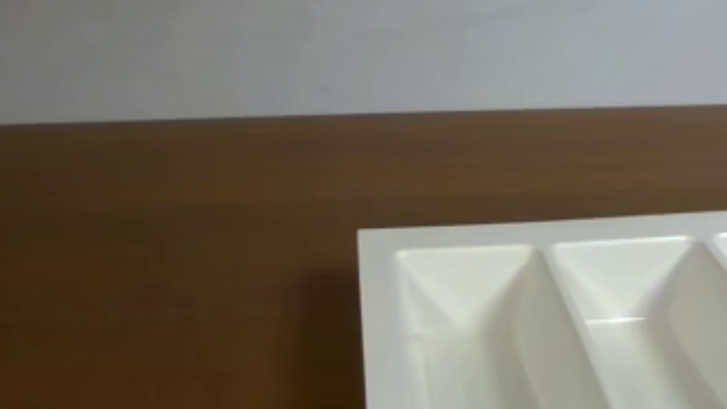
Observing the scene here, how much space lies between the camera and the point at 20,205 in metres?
0.498

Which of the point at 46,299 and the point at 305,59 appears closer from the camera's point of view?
the point at 46,299

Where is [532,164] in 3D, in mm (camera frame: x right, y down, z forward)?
(126, -30, 524)

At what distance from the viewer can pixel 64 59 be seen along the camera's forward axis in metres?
0.584

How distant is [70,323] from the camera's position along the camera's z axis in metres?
0.386

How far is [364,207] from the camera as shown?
1.571 ft

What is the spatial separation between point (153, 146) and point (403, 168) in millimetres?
203

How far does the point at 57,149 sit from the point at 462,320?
0.382 m

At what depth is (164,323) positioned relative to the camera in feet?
1.257

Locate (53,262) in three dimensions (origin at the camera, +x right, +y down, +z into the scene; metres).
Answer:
(-0.188, 0.035, 0.436)

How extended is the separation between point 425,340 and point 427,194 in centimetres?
15.4

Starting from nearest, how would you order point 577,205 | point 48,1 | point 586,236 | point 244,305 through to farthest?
point 586,236 → point 244,305 → point 577,205 → point 48,1

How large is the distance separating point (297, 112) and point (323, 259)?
215mm

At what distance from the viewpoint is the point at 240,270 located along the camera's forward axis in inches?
16.61

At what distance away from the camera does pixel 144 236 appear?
459 mm

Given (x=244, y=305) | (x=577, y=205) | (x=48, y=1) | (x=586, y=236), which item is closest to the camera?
(x=586, y=236)

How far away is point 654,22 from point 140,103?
1.420 ft

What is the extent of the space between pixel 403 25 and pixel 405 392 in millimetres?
375

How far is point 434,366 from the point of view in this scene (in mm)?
349

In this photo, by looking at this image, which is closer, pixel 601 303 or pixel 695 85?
pixel 601 303

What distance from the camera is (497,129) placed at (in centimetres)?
57.8

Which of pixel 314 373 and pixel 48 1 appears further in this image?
pixel 48 1

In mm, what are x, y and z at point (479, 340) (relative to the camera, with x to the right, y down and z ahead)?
(60, 69, 359)
